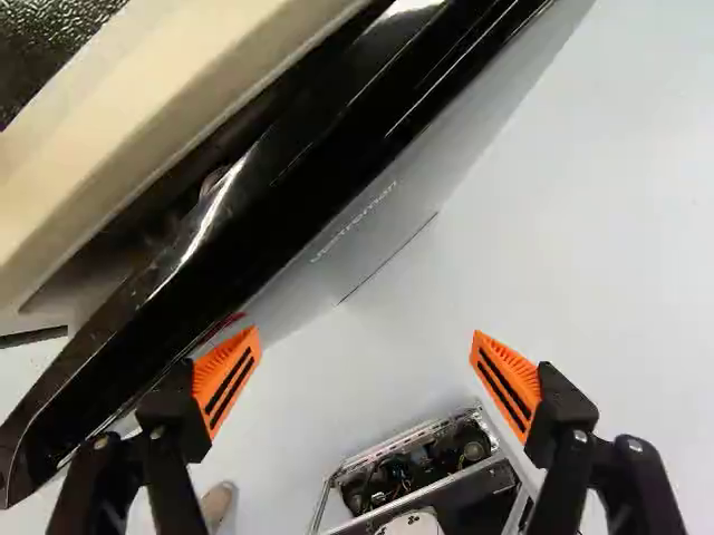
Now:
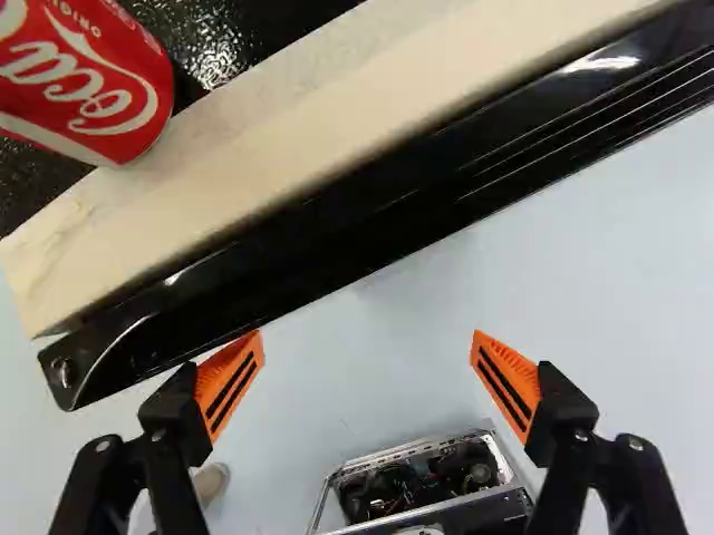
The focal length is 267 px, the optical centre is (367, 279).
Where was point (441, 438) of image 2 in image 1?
[433, 422]
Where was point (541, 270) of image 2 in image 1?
[507, 242]
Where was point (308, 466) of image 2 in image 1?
[310, 470]
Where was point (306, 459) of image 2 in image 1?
[307, 464]
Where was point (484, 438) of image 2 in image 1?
[474, 416]
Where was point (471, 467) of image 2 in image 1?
[464, 447]
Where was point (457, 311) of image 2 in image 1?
[432, 295]
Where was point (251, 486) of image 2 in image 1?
[259, 498]
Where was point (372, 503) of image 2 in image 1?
[373, 496]
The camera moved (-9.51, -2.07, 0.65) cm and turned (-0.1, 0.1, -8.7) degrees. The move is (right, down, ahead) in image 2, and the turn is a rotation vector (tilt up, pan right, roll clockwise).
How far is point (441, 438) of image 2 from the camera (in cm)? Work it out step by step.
Match in image 1: (433, 422)
Lens distortion: small
Corrected for the turn = (433, 422) rotated by (0.1, -0.1, 8.7) degrees = (410, 430)
Shift in x = 410 − 441 = -31 px
Pixels from centre = 410 − 367 = 43 px
Depth = (focal length × move right − pixels from centre × move ahead) ÷ shift = (267 × (-9.51) − 43 × 0.65) ÷ (-31) = (-2539.17 − 27.95) ÷ (-31) = -2567.12 ÷ (-31) = 82.8 cm
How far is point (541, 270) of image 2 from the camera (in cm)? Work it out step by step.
Match in image 1: (507, 242)
Lens distortion: small
Corrected for the turn = (507, 242) rotated by (0.1, -0.1, 8.7) degrees = (510, 263)
Shift in x = 510 − 541 = -31 px
Pixels from centre = 510 − 367 = 143 px
Depth = (focal length × move right − pixels from centre × move ahead) ÷ shift = (267 × (-9.51) − 143 × 0.65) ÷ (-31) = (-2539.17 − 92.95) ÷ (-31) = -2632.12 ÷ (-31) = 84.9 cm
